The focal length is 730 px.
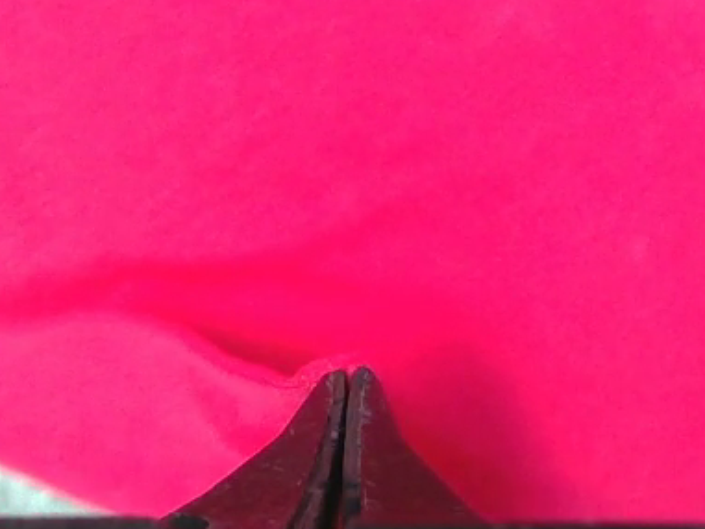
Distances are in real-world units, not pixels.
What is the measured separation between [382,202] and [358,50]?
39 mm

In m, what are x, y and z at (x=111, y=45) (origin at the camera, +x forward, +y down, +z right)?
(0.191, -0.056, -0.062)

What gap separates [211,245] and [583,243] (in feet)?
0.328

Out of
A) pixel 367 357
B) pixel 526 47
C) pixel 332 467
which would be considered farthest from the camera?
pixel 367 357

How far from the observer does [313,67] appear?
0.187m

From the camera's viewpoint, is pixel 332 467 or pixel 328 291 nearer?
pixel 332 467

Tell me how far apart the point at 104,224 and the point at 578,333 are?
133 mm

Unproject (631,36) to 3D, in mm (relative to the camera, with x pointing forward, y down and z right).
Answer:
(178, -56, 68)

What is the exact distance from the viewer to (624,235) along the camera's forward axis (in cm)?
19.0

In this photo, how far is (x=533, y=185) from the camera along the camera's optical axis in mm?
189

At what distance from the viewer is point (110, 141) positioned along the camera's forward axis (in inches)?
7.74

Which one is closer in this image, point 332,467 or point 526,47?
point 332,467

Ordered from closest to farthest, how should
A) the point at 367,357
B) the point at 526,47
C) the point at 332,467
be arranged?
the point at 332,467 < the point at 526,47 < the point at 367,357

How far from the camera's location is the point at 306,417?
116 millimetres

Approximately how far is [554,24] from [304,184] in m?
0.074

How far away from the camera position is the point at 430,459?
0.211 metres

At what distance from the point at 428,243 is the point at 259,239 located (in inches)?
1.79

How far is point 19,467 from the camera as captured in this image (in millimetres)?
220

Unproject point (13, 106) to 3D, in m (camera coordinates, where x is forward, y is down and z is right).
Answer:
(0.197, -0.042, -0.090)

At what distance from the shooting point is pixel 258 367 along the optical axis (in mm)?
209

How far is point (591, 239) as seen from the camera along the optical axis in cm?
19.1

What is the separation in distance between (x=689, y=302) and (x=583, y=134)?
5.4 centimetres

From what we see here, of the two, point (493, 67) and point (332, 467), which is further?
point (493, 67)
